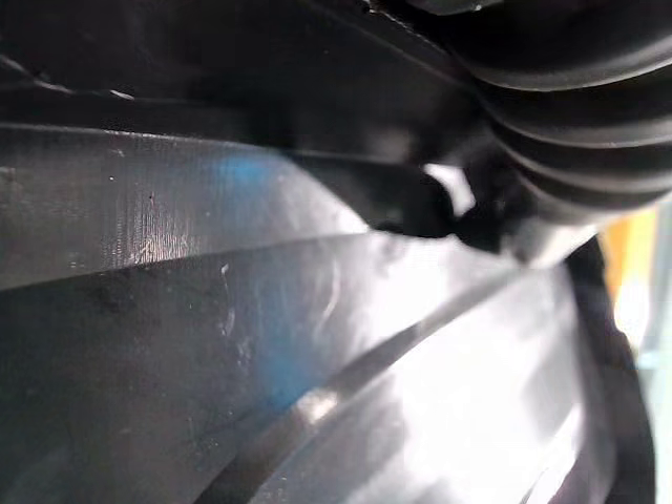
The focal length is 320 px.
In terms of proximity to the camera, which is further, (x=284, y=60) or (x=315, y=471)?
(x=315, y=471)

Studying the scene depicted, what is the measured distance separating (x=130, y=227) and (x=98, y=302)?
0.02 meters

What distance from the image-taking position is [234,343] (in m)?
0.09

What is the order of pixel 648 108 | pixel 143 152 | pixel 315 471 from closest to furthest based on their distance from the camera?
pixel 648 108
pixel 143 152
pixel 315 471

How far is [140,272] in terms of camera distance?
0.08 metres

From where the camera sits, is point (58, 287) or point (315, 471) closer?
point (58, 287)

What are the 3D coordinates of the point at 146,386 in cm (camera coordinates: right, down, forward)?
(-4.6, 2.9, 7.5)

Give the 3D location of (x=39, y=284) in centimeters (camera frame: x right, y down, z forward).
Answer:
(-6.2, 0.4, 6.5)

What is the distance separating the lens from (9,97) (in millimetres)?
61

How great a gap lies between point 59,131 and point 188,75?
3.0 centimetres

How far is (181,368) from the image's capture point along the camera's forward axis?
3.13 inches

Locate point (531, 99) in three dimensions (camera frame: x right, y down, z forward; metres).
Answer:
(0.038, -0.033, 0.064)

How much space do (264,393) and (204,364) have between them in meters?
0.02

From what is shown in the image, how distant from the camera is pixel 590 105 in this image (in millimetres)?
58

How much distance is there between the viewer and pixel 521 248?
0.12 meters

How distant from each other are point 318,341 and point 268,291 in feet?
0.08

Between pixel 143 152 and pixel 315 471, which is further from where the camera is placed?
pixel 315 471

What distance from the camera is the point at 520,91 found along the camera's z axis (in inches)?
2.52

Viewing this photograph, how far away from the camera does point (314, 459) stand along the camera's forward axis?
9.9 cm

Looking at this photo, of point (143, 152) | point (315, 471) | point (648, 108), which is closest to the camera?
point (648, 108)

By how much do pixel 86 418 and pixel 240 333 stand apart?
36 millimetres

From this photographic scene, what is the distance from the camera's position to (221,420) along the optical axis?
8.5 cm
